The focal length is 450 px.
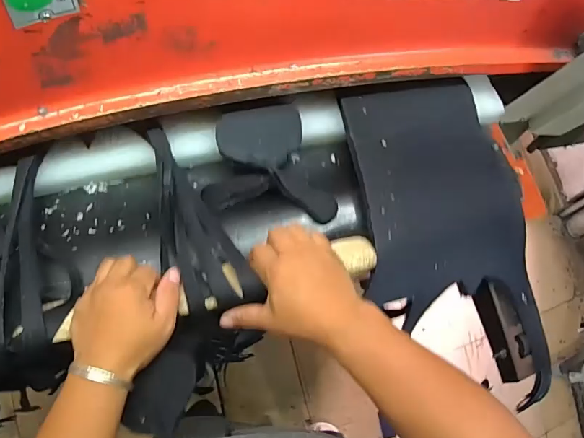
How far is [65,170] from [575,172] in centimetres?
189.9

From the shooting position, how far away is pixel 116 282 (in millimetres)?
385

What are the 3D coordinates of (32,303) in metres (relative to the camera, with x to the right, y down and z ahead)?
(-0.259, 0.086, 0.384)

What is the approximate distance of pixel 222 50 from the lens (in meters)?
0.42

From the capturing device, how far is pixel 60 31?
32.8 centimetres

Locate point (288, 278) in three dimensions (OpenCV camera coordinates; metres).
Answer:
(-0.003, 0.053, 0.396)

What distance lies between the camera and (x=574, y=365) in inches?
61.32

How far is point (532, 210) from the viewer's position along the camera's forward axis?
1.79 metres

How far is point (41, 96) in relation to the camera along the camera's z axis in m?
0.40

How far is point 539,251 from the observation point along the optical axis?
1.80 m

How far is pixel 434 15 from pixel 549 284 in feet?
5.55

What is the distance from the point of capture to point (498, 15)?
46.9 cm

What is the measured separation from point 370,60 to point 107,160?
330 mm

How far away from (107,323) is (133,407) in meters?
0.08

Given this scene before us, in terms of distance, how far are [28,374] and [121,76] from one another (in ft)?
1.15

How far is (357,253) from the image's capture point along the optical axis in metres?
0.47

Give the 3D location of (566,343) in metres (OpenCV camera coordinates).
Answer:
(1.198, 0.535, 1.603)

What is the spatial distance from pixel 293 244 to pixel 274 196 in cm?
11.4
